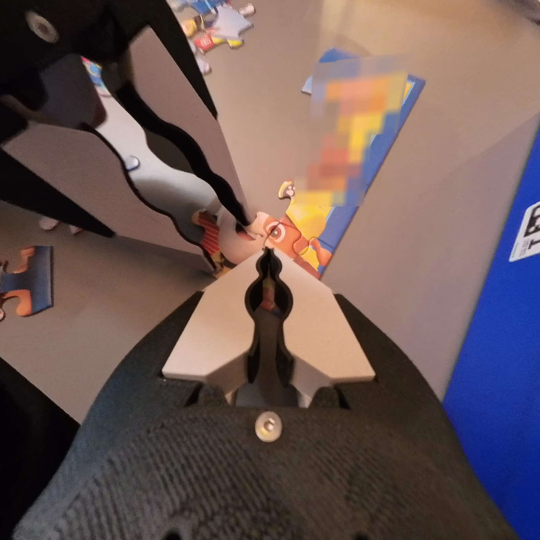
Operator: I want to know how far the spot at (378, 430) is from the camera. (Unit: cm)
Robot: 4.9 centimetres.
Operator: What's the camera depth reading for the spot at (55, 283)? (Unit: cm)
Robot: 16.0 centimetres.
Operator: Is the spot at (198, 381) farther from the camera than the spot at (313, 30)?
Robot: No.
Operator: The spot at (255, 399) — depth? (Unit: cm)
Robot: 13.7 centimetres.
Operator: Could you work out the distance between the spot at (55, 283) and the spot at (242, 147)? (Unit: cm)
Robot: 17.1 centimetres.
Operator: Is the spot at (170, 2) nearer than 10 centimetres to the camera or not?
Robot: No.
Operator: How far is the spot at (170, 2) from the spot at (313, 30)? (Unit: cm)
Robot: 15.1 centimetres.
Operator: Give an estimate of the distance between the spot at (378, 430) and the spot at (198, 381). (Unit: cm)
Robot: 4.6 centimetres.
